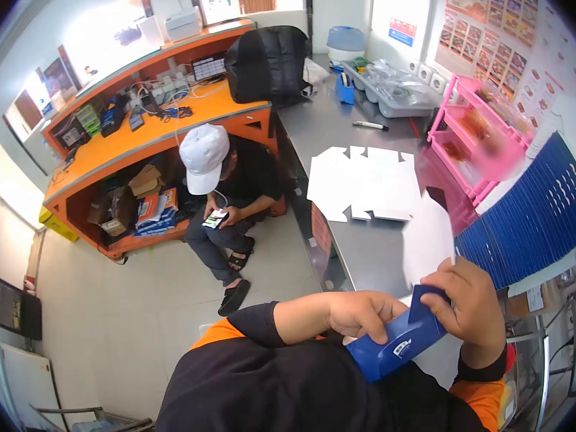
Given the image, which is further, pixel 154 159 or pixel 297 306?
pixel 154 159

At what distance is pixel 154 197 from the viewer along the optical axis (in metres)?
1.423

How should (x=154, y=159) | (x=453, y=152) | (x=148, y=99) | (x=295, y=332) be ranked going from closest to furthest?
1. (x=295, y=332)
2. (x=453, y=152)
3. (x=148, y=99)
4. (x=154, y=159)

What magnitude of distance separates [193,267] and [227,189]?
0.798 meters

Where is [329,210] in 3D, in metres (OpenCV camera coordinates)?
(0.113, -0.016, 0.590)

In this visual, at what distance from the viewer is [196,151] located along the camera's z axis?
65.2 centimetres

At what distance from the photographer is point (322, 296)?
0.881 ft

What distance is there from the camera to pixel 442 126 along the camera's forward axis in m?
0.730

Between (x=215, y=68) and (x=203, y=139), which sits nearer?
(x=203, y=139)

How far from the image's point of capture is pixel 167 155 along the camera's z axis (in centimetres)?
141.1

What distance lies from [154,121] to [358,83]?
1.027 meters

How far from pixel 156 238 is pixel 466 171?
1.826m

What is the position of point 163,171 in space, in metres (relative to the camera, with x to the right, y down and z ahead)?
(-0.948, -0.341, 1.479)

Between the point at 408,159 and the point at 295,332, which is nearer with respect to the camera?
the point at 295,332

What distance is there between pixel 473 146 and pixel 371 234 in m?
0.481

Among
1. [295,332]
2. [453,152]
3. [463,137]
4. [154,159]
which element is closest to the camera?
[295,332]

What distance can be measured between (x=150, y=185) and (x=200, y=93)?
817 millimetres

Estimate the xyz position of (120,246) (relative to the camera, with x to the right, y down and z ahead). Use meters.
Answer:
(-1.304, 0.228, 1.350)

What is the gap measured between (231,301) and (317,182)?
95.6cm

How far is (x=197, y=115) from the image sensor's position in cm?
84.4

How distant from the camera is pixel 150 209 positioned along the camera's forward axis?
1.374 meters

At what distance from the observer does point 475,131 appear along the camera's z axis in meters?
0.550

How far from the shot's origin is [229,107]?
2.779 feet
